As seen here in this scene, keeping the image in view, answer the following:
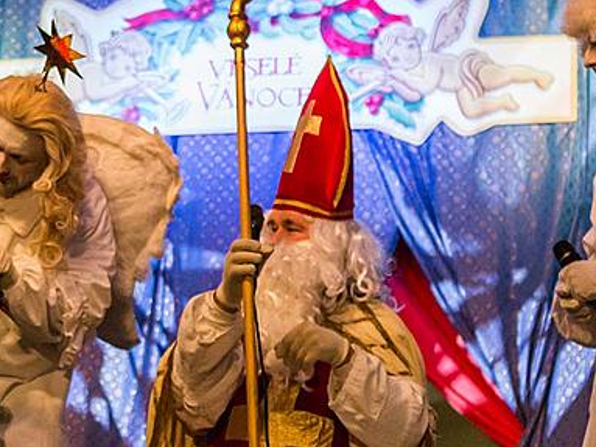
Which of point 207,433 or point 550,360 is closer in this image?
point 207,433

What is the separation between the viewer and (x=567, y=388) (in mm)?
5824

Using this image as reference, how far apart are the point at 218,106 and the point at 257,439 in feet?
10.1

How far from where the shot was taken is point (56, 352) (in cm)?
422

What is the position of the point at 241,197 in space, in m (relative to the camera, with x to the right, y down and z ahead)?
(-0.12, -0.06, 3.60)

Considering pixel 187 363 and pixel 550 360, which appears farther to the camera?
pixel 550 360

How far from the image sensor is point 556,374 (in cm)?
584

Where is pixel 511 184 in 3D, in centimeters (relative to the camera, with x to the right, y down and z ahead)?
(75, -14, 607)

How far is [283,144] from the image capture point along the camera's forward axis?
624 centimetres

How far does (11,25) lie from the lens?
6.75 metres

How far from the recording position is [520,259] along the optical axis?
5.97 meters

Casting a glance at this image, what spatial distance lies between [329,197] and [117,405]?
2041 mm

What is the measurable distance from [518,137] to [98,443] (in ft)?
6.09

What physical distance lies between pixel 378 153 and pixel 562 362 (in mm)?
999

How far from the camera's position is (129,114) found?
6504 mm

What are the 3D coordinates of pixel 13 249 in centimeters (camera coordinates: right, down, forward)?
(-70, 6, 421)

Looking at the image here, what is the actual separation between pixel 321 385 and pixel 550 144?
2.23 metres

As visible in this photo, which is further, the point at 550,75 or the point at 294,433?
the point at 550,75

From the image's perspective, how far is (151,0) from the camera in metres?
6.63

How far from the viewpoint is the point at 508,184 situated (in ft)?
19.9

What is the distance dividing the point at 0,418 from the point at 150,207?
0.75 metres
